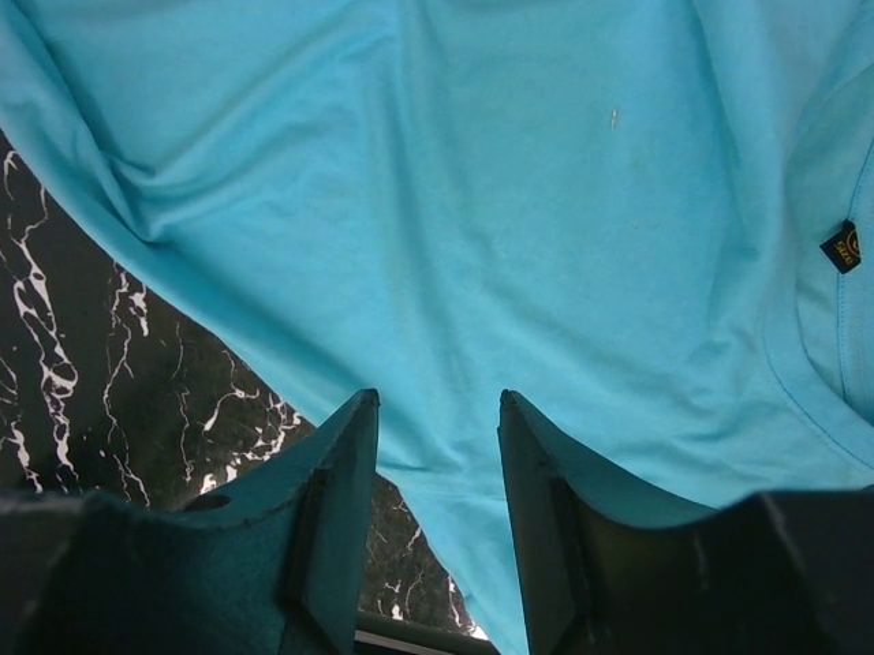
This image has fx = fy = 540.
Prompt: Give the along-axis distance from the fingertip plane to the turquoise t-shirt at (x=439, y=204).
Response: 0.134 m

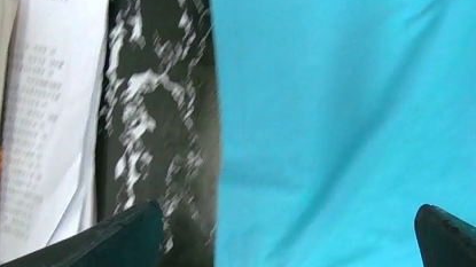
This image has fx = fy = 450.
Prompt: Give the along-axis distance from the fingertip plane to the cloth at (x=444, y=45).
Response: 0.177 m

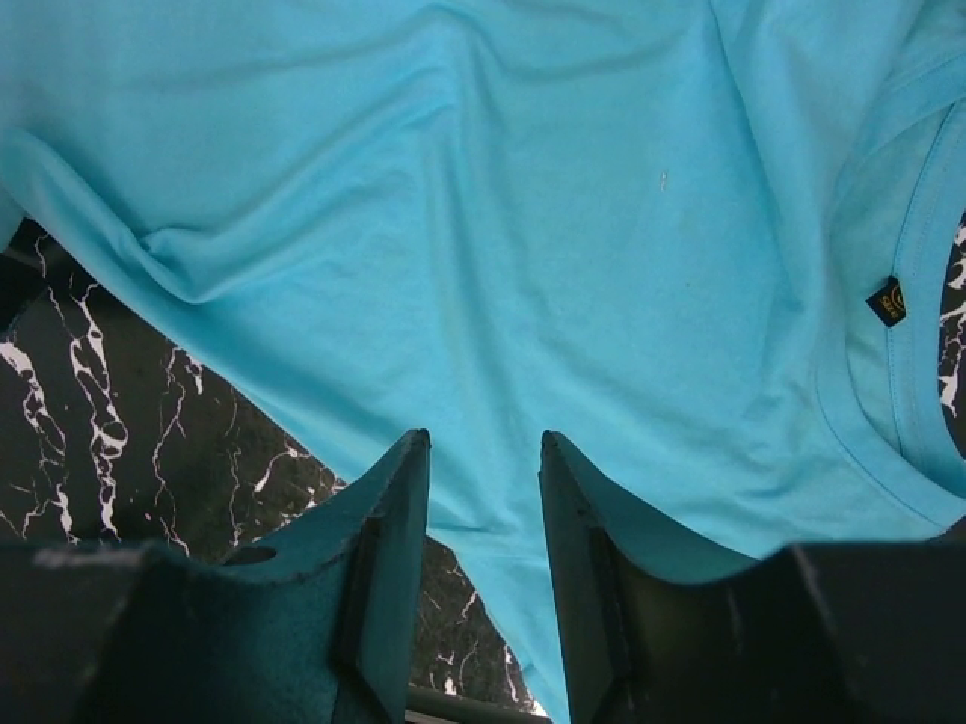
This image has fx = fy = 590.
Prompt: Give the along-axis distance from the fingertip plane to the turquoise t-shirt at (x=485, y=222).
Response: 0.162 m

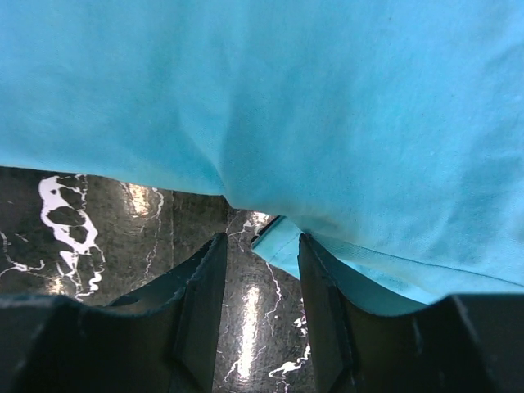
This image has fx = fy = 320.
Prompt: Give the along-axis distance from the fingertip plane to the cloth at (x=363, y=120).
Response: 0.025 m

